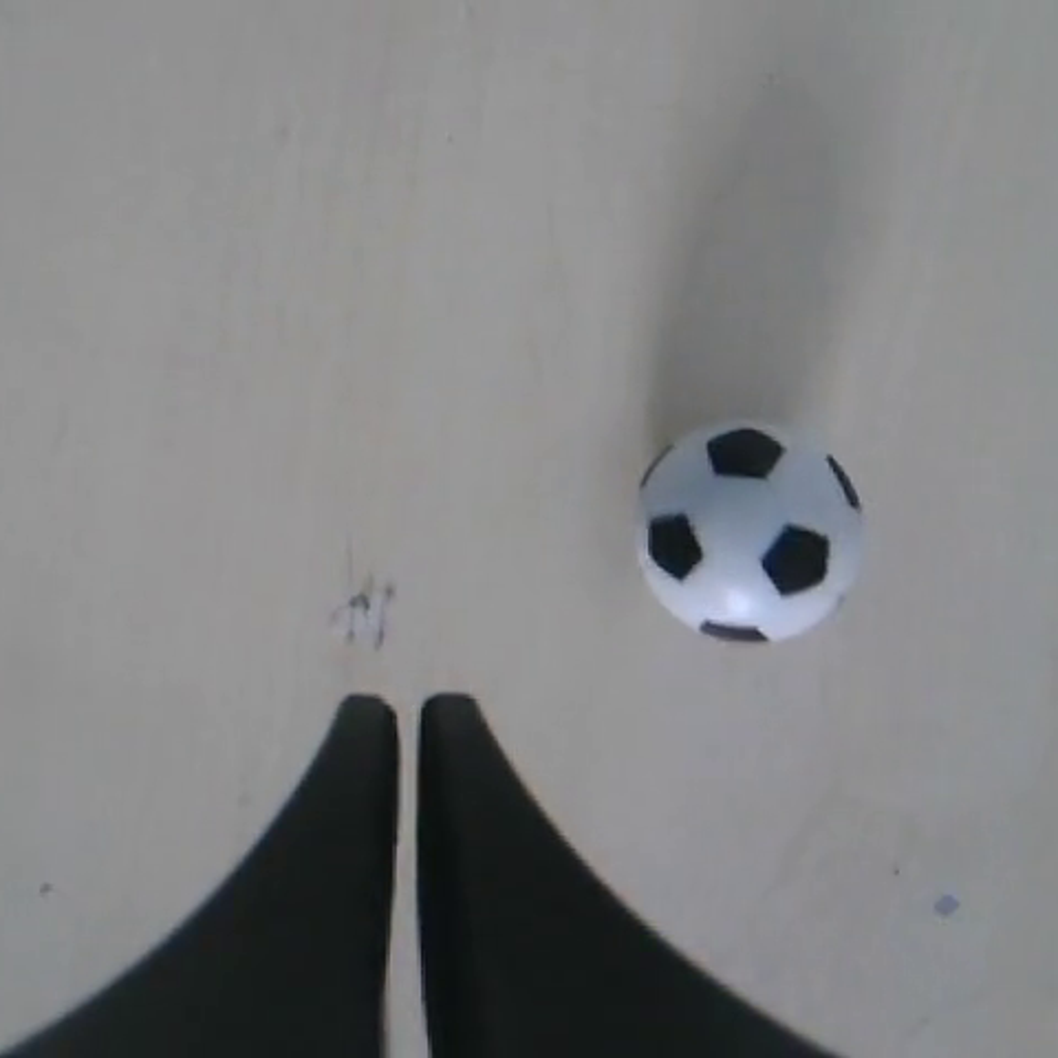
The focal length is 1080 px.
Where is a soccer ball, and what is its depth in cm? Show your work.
Position in the image: (748, 512)
Edge pixels: (638, 532), (860, 532)
Span in the image = 860 - 638 = 222 px
True span ~ 3.3 cm
Depth = focal length * true span / span in the image = 1080 * 3.3 / 222 = 16.1 cm
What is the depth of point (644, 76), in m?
0.185
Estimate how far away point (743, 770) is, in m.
0.201
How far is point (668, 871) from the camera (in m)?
0.201
